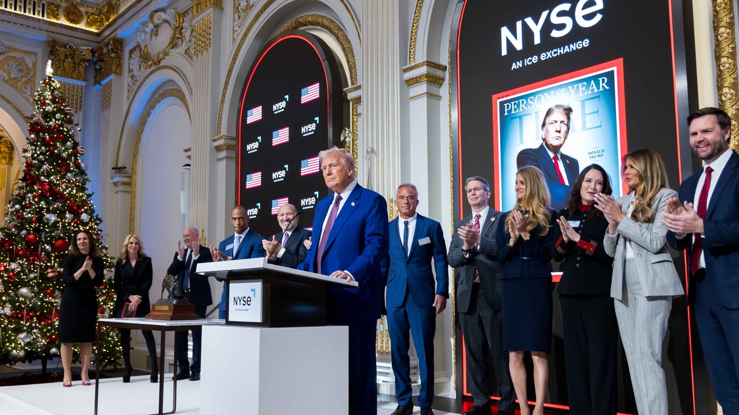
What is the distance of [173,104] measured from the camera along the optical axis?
993 centimetres

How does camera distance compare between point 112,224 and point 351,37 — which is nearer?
point 351,37

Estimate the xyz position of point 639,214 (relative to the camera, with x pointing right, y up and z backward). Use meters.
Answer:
(1.35, -0.03, -3.13)

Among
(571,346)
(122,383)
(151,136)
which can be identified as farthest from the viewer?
(151,136)

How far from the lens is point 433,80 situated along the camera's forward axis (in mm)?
5500

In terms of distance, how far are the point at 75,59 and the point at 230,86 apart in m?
4.91

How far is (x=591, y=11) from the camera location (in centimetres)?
437

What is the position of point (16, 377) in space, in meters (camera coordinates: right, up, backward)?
(-4.08, -1.96, -7.23)

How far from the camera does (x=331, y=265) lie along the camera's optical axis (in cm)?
278

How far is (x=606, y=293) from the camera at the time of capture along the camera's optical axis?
3.32m

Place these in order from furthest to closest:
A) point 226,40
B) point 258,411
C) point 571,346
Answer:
point 226,40, point 571,346, point 258,411

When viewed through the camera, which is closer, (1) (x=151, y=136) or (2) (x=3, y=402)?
(2) (x=3, y=402)

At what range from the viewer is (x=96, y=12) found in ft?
38.0

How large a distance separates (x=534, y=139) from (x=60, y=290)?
648 cm

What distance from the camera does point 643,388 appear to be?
9.97 ft

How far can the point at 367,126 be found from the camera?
19.5 feet

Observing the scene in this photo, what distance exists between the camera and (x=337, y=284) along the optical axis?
2.55 metres

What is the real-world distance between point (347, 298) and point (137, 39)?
31.0 ft

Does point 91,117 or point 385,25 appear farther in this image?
point 91,117

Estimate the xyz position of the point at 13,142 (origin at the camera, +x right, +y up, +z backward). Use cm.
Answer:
(-647, 118, -1139)

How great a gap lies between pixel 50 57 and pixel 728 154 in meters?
11.3

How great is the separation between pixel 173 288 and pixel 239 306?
2196 millimetres

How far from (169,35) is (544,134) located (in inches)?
277
